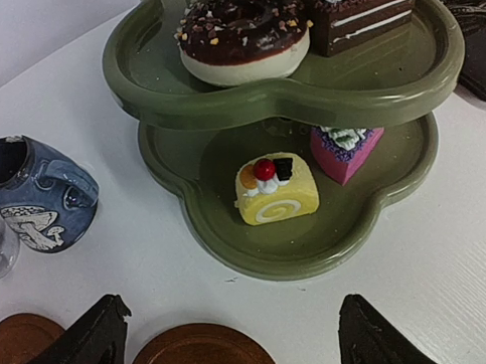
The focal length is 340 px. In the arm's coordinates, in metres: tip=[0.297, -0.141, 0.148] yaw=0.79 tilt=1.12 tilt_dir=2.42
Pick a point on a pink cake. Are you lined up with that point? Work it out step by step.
Pink cake: at (345, 152)
Going straight down, the gripper lands at: (259, 347)
Offset right in the image ≈ 0.072 m
Offset up in the image ≈ 0.135 m
Image right, in the arm's axes = (cos(yaw), sin(yaw)) = (cos(0.79), sin(0.79)) = (0.704, 0.710)
Image up, in the arm's axes = (-sin(yaw), cos(yaw)) = (-0.710, 0.704)
Move = offset right * image right + offset up * image up = 0.072 * (0.704, 0.710) + 0.135 * (-0.710, 0.704) = (-0.045, 0.146) m
Target = tip + move = (0.297, -0.141) + (-0.045, 0.146) = (0.252, 0.005) m
Distance to move = sqrt((-0.045)^2 + 0.146^2) = 0.153 m
Lined up (within 0.02 m)? 0.153 >= 0.02, so no
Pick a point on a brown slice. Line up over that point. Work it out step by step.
Brown slice: at (357, 3)
Going straight down, the gripper lands at: (259, 347)
Offset right in the image ≈ 0.065 m
Offset up in the image ≈ 0.135 m
Image right, in the arm's axes = (cos(yaw), sin(yaw)) = (cos(0.79), sin(0.79)) = (0.704, 0.710)
Image up, in the arm's axes = (-sin(yaw), cos(yaw)) = (-0.710, 0.704)
Move = offset right * image right + offset up * image up = 0.065 * (0.704, 0.710) + 0.135 * (-0.710, 0.704) = (-0.050, 0.141) m
Target = tip + move = (0.297, -0.141) + (-0.050, 0.141) = (0.247, 0.000) m
Distance to move = sqrt((-0.050)^2 + 0.141^2) = 0.150 m
Lined up before the move (within 0.02 m)? 0.150 >= 0.02, so no
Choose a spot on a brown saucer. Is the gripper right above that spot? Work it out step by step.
Brown saucer: at (204, 363)
Going straight down, the gripper lands at: (259, 347)
Offset right in the image ≈ -0.038 m
Offset up in the image ≈ -0.012 m
Image right, in the arm's axes = (cos(yaw), sin(yaw)) = (cos(0.79), sin(0.79)) = (0.704, 0.710)
Image up, in the arm's axes = (-sin(yaw), cos(yaw)) = (-0.710, 0.704)
Move = offset right * image right + offset up * image up = -0.038 * (0.704, 0.710) + (-0.012) * (-0.710, 0.704) = (-0.018, -0.035) m
Target = tip + move = (0.297, -0.141) + (-0.018, -0.035) = (0.279, -0.176) m
Distance to move = sqrt((-0.018)^2 + (-0.035)^2) = 0.039 m
Lined up (within 0.02 m)? 0.039 >= 0.02, so no
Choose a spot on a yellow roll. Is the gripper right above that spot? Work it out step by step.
Yellow roll: at (275, 189)
Going straight down, the gripper lands at: (259, 347)
Offset right in the image ≈ 0.015 m
Offset up in the image ≈ 0.098 m
Image right, in the arm's axes = (cos(yaw), sin(yaw)) = (cos(0.79), sin(0.79)) = (0.704, 0.710)
Image up, in the arm's axes = (-sin(yaw), cos(yaw)) = (-0.710, 0.704)
Move = offset right * image right + offset up * image up = 0.015 * (0.704, 0.710) + 0.098 * (-0.710, 0.704) = (-0.059, 0.080) m
Target = tip + move = (0.297, -0.141) + (-0.059, 0.080) = (0.238, -0.061) m
Distance to move = sqrt((-0.059)^2 + 0.080^2) = 0.099 m
Lined up (within 0.02 m)? 0.099 >= 0.02, so no
